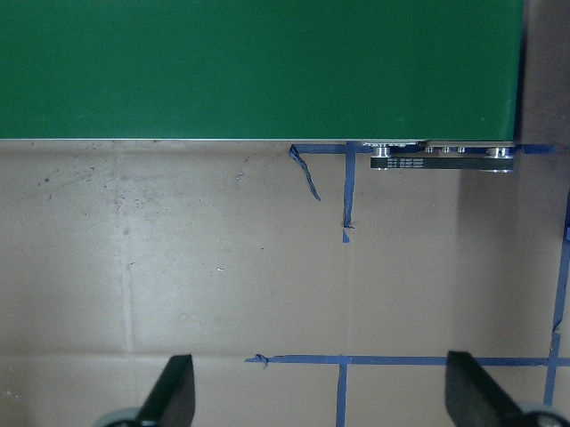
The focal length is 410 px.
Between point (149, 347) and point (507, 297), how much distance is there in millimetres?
409

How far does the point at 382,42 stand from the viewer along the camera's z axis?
356mm

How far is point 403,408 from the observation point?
0.48 metres

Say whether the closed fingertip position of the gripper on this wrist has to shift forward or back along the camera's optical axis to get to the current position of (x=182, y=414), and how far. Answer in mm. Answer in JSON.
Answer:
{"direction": "back", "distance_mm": 30}

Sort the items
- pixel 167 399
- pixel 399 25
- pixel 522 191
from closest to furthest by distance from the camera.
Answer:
1. pixel 167 399
2. pixel 399 25
3. pixel 522 191

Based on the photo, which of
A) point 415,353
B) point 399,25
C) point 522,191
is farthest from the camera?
point 415,353

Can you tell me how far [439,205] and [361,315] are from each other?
14.8 cm

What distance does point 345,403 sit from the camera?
0.48 m

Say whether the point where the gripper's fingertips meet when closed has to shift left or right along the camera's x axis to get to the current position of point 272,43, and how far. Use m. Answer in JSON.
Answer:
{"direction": "left", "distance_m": 0.024}

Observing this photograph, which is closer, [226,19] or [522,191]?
[226,19]

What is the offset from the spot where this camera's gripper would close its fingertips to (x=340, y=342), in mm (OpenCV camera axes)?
(50, 90, 312)

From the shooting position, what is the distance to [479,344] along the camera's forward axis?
1.537ft

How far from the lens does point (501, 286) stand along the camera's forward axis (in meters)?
0.46

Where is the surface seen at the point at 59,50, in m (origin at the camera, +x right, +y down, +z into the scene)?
(-0.200, -0.144, 0.363)

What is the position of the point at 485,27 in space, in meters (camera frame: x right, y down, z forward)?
(0.170, -0.160, 0.353)

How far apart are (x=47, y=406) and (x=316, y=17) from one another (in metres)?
0.53

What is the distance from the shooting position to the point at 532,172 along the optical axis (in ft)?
1.43

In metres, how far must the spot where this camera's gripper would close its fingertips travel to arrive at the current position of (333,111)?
0.25

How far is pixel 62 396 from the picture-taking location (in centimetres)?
49.1

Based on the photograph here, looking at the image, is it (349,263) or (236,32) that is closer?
(236,32)

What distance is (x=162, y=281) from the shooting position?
0.47m

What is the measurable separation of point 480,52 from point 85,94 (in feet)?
1.14

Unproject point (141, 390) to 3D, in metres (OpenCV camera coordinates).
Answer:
(-0.172, 0.209, 0.487)

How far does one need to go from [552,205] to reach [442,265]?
0.434 feet

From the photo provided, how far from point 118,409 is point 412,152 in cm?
44.4

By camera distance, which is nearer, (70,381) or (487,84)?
(487,84)

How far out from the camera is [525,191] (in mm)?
440
